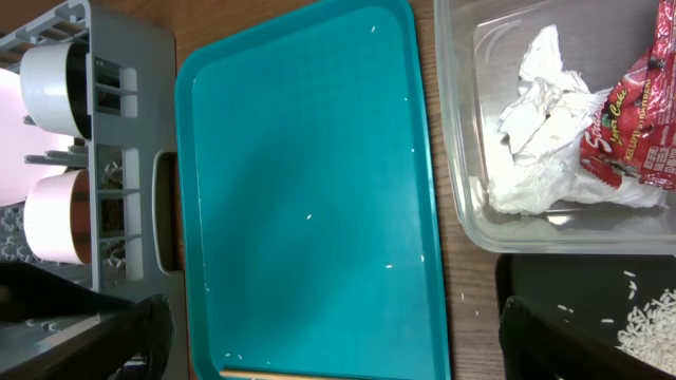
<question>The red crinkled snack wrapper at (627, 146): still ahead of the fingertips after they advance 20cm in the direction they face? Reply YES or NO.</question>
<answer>NO</answer>
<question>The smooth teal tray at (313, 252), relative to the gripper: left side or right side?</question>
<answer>Left</answer>
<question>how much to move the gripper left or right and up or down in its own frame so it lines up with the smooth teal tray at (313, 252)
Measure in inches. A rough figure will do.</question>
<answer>Left by 1in and down by 5in</answer>
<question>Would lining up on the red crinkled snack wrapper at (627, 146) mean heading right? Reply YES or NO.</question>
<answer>YES</answer>
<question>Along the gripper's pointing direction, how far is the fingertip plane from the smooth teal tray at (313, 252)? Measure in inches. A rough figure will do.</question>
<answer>About 9in</answer>
